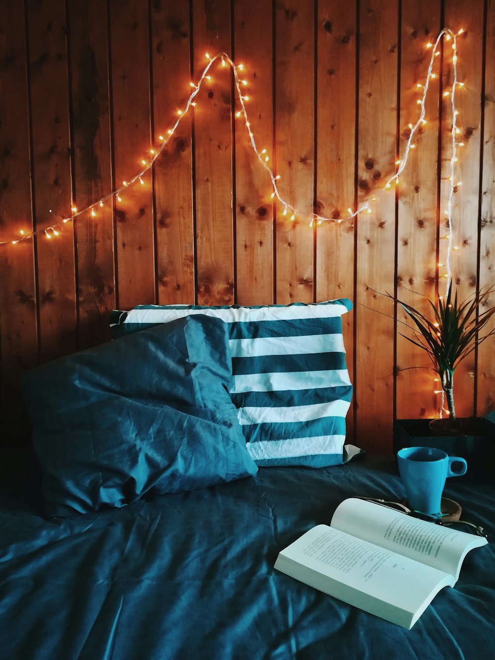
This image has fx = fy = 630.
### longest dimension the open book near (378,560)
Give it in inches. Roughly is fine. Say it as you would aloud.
Ten inches

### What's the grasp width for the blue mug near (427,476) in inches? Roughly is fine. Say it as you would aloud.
Four inches

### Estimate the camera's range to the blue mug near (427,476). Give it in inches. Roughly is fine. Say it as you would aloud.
Thirty-six inches

